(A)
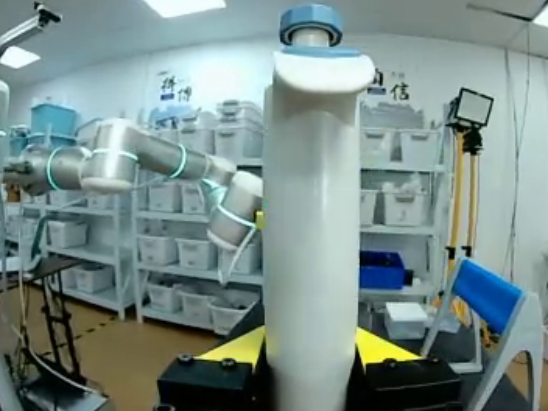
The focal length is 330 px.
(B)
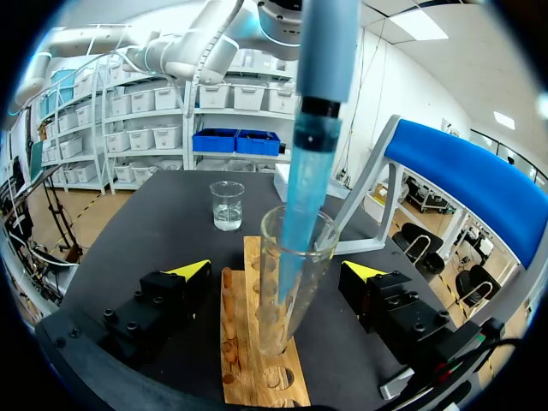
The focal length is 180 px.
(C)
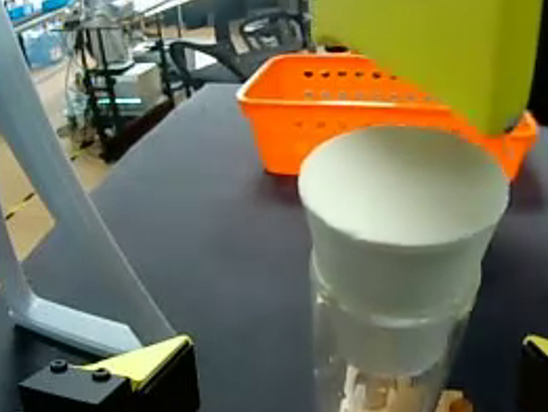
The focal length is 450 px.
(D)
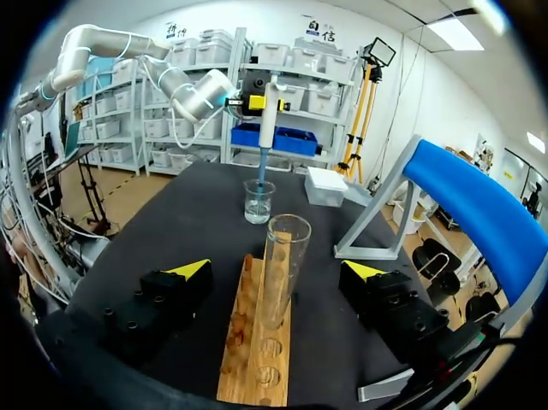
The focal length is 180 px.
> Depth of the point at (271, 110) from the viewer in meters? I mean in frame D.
0.28 m.
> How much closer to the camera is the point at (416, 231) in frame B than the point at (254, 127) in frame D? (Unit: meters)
1.24 m.
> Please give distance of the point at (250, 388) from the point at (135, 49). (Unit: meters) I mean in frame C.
3.06 m.
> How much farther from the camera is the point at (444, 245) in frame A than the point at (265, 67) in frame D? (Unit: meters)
0.59 m.
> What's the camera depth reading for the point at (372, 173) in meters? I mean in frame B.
0.25 m.
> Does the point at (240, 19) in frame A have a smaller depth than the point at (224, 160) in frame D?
No.
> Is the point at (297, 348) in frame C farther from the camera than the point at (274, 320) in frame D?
Yes.
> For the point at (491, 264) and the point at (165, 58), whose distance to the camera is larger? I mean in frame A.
The point at (165, 58).
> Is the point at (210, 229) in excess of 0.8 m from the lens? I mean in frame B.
No.
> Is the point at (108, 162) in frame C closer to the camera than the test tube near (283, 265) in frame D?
No.
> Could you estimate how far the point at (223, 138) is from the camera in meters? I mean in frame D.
1.73 m.
